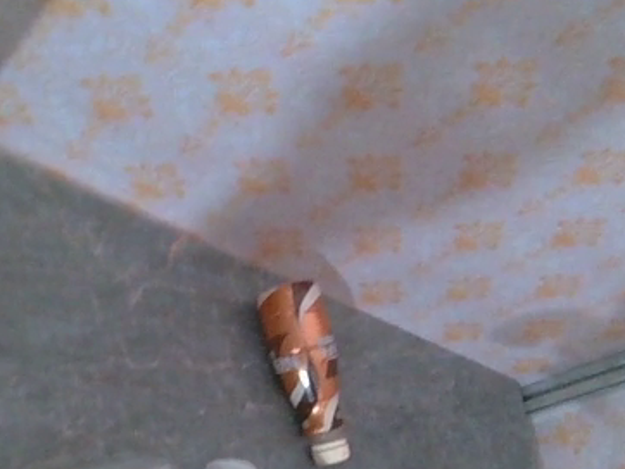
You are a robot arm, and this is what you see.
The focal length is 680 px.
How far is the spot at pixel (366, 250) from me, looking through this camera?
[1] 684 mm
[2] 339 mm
1
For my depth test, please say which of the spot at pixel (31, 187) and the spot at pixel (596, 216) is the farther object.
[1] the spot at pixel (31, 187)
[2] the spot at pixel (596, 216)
2
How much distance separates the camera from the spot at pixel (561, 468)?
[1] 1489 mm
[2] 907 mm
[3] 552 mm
2
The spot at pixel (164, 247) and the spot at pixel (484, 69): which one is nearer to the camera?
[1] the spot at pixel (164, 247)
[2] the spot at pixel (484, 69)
2
